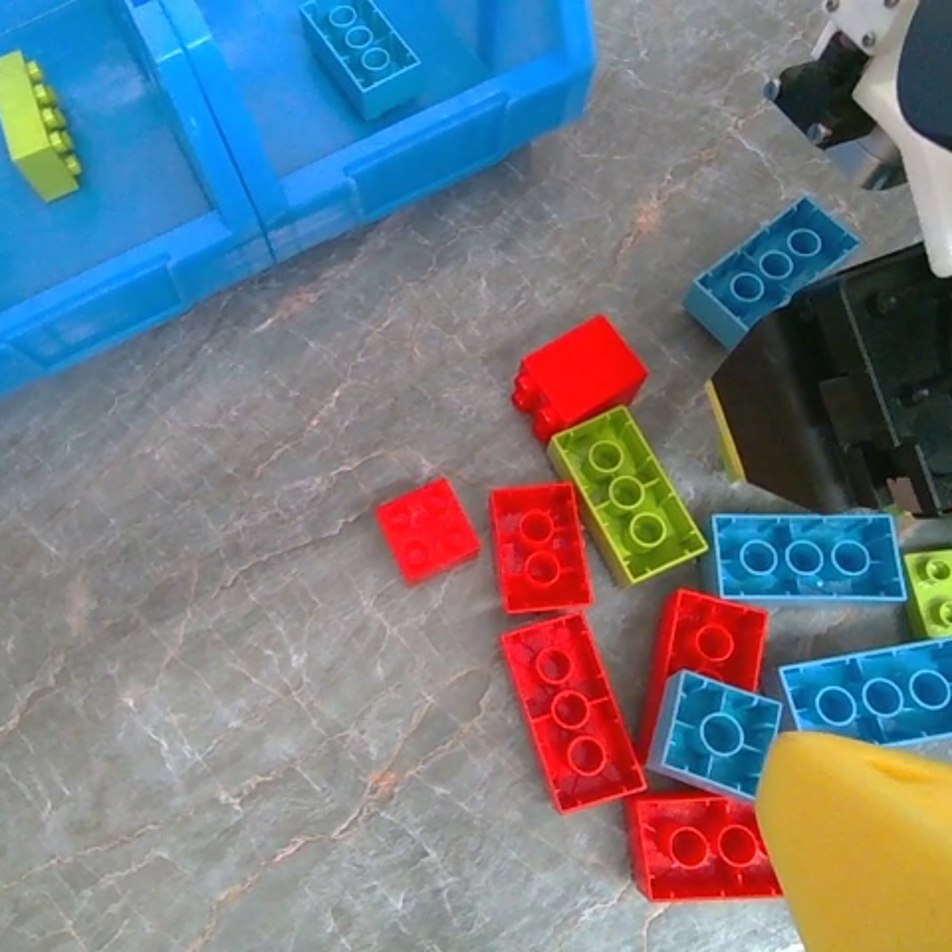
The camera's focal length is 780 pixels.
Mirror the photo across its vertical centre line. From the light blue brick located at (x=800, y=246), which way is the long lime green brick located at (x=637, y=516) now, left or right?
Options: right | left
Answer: right
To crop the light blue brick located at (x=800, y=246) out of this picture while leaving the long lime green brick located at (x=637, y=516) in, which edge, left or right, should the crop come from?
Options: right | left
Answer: right
